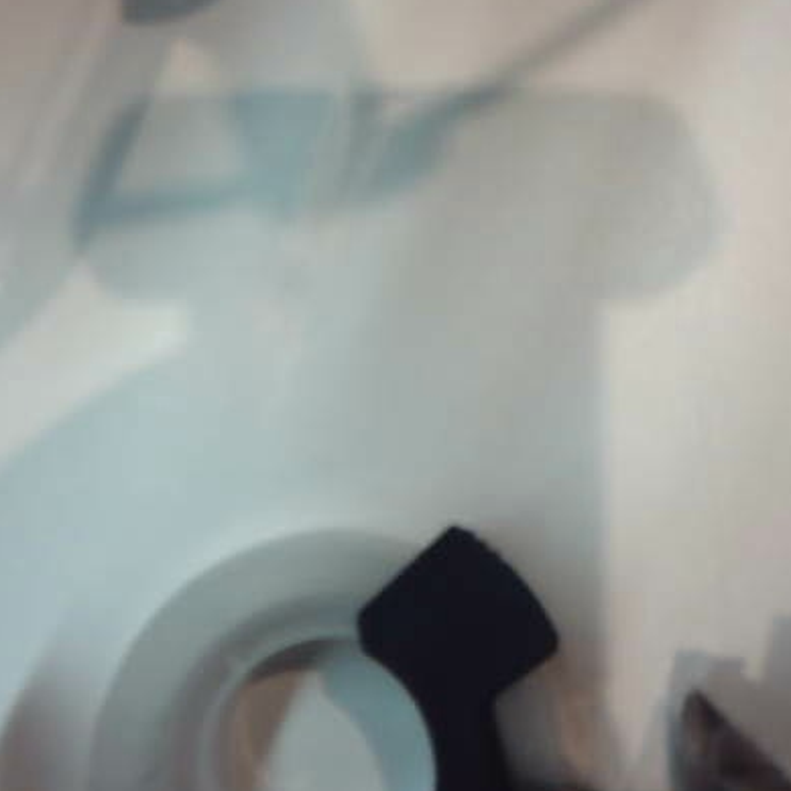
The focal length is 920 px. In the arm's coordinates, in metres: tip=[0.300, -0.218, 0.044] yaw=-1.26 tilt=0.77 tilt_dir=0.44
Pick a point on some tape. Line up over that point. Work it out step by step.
Tape: pixel (291, 710)
Going straight down, the gripper lands at: (334, 720)
Error right in the image ≈ -0.005 m
Error up in the image ≈ 0.001 m
Image right, in the arm's axes = (cos(yaw), sin(yaw)) = (cos(-1.26), sin(-1.26)) = (0.306, -0.952)
Image up, in the arm's axes = (-sin(yaw), cos(yaw)) = (0.952, 0.306)
Move = error right * image right + error up * image up = -0.005 * (0.306, -0.952) + 0.001 * (0.952, 0.306) = (-0.001, 0.005) m
New position = tip + move = (0.300, -0.218) + (-0.001, 0.005) = (0.299, -0.213) m
Distance to move = sqrt((-0.001)^2 + 0.005^2) = 0.005 m
Already lined up (within 0.02 m)? 0.005 < 0.02, so yes
